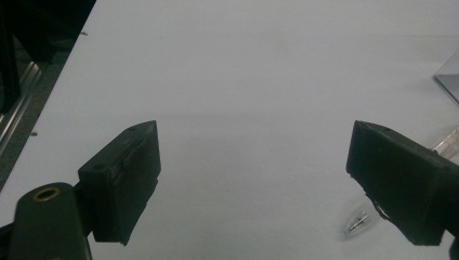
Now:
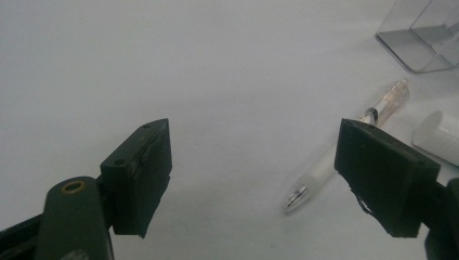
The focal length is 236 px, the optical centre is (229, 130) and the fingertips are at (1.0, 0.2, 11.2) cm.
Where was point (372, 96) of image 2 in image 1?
[430, 138]
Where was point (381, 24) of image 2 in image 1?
[441, 66]
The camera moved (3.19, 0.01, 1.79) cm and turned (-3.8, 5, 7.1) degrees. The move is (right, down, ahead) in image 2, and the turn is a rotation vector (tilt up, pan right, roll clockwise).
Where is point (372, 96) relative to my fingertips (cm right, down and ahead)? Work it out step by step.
In image 1: (430, 138)
Lens distortion: small
Without the rotation = (430, 138) rotated by (3.8, -5, -7.1) degrees = (396, 100)
Parallax in x = 396 - 372 = 24 px
Pixels from centre = 396 - 229 = 167 px
Depth = (focal length * move right - pixels from centre * move ahead) / parallax = (236 * 3.19 - 167 * 1.79) / 24 = (752.84 - 298.93) / 24 = 453.91 / 24 = 18.9 cm
Right of the camera = (x - centre x) * depth / focal length = (372 - 229) * 18.9 / 236 = 11.5 cm
Down from the camera = (y - centre y) * depth / focal length = (96 - 130) * 18.9 / 236 = -2.7 cm
From the fingertips = (right, down, depth) - fingertips = (11.5, -2.7, 18.9) - (1.0, 0.2, 11.2) = (10.5, -2.9, 7.7) cm
Between the fingers? no
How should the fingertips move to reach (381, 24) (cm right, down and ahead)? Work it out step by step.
In image 1: (441, 66)
Lens distortion: small
Without the rotation = (441, 66) rotated by (3.8, -5, -7.1) degrees = (401, 30)
Parallax in x = 401 - 381 = 20 px
Pixels from centre = 401 - 229 = 172 px
Depth = (focal length * move right - pixels from centre * move ahead) / parallax = (236 * 3.19 - 172 * 1.79) / 20 = (752.84 - 307.88) / 20 = 444.96 / 20 = 22.2 cm
Right of the camera ~ 14.5 cm
Down from the camera ~ -10.1 cm
From the fingertips = (right, down, depth) - fingertips = (14.5, -10.1, 22.2) - (1.0, 0.2, 11.2) = (13.5, -10.3, 11.0) cm
Between the fingers? no
